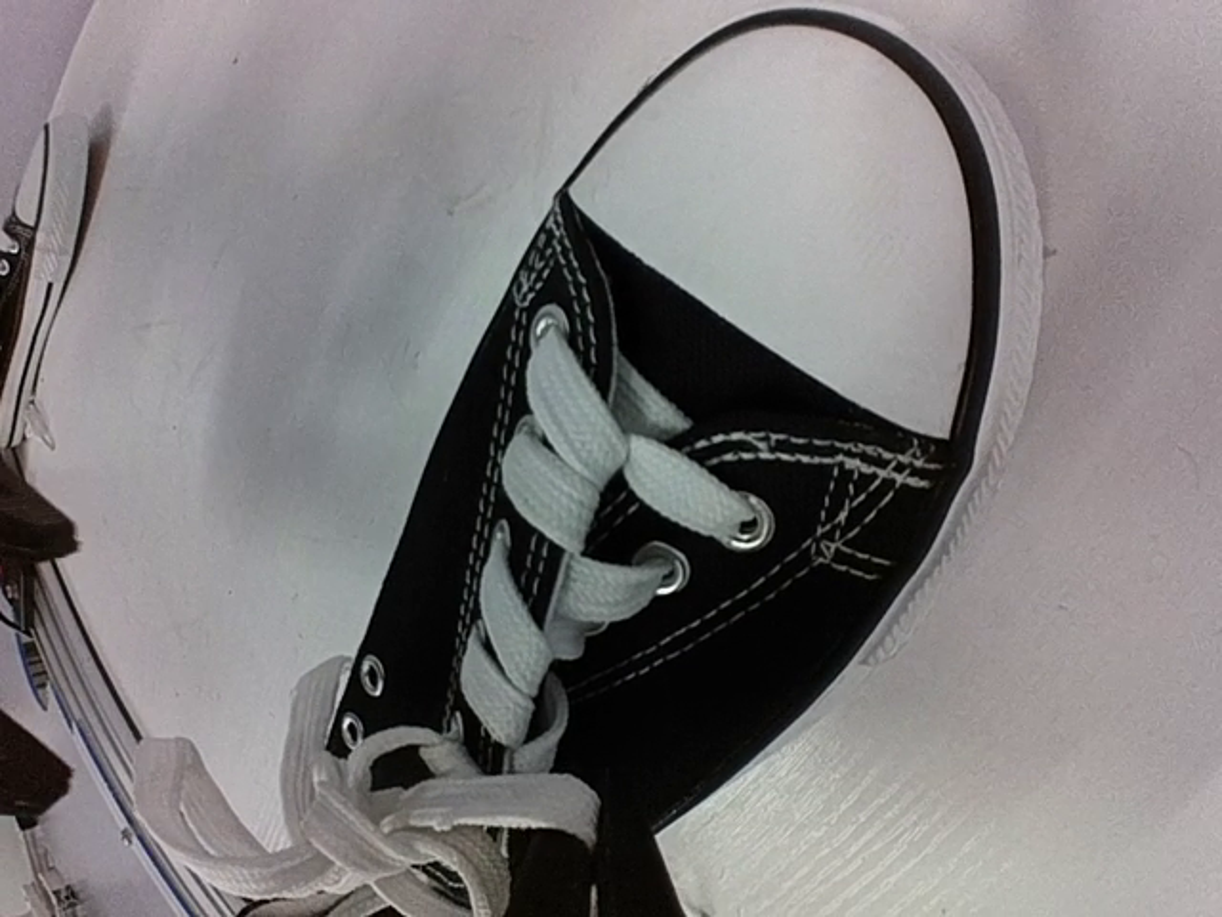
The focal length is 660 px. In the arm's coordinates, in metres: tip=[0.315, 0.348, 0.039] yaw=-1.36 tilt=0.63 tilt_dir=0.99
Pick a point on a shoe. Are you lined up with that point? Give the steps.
Shoe: at (722, 440)
Spot straight below the gripper: (649, 750)
Gap right in the image ≈ 0.016 m
Gap up in the image ≈ 0.054 m
Image right, in the arm's axes = (cos(yaw), sin(yaw)) = (cos(-1.36), sin(-1.36)) = (0.209, -0.978)
Image up, in the arm's axes = (-sin(yaw), cos(yaw)) = (0.978, 0.209)
Move = gap right * image right + gap up * image up = 0.016 * (0.209, -0.978) + 0.054 * (0.978, 0.209) = (0.056, -0.004) m
New position = tip + move = (0.315, 0.348) + (0.056, -0.004) = (0.371, 0.344) m
Length of the move = sqrt(0.056^2 + (-0.004)^2) = 0.056 m
Lined up (within 0.02 m)? 0.056 >= 0.02, so no
